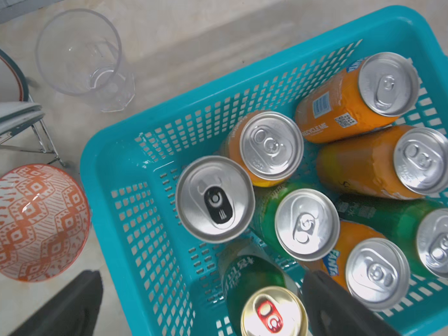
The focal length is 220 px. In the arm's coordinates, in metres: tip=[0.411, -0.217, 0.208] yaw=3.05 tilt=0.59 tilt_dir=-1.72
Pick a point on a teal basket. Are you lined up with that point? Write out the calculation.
Teal basket: at (161, 264)
Going straight down, the gripper lands at: (190, 212)
Offset right in the image ≈ -0.033 m
Offset up in the image ≈ -0.045 m
Image right, in the arm's axes = (cos(yaw), sin(yaw)) = (cos(3.05), sin(3.05)) = (-0.996, 0.091)
Image up, in the arm's axes = (-sin(yaw), cos(yaw)) = (-0.091, -0.996)
Move = offset right × image right + offset up × image up = -0.033 × (-0.996, 0.091) + (-0.045) × (-0.091, -0.996) = (0.037, 0.042) m
Goal = tip + move = (0.411, -0.217) + (0.037, 0.042) = (0.448, -0.175) m
Length of the move = √(0.037² + 0.042²) = 0.056 m
Lined up (within 0.02 m)? 0.056 ≥ 0.02, so no
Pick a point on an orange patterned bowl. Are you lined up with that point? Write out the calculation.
Orange patterned bowl: at (36, 212)
Going straight down, the gripper lands at: (190, 212)
Offset right in the image ≈ -0.193 m
Offset up in the image ≈ 0.002 m
Image right, in the arm's axes = (cos(yaw), sin(yaw)) = (cos(3.05), sin(3.05)) = (-0.996, 0.091)
Image up, in the arm's axes = (-sin(yaw), cos(yaw)) = (-0.091, -0.996)
Move = offset right × image right + offset up × image up = -0.193 × (-0.996, 0.091) + 0.002 × (-0.091, -0.996) = (0.192, -0.020) m
Goal = tip + move = (0.411, -0.217) + (0.192, -0.020) = (0.603, -0.237) m
Length of the move = √(0.192² + (-0.020)²) = 0.193 m
Lined up (within 0.02 m)? 0.193 ≥ 0.02, so no
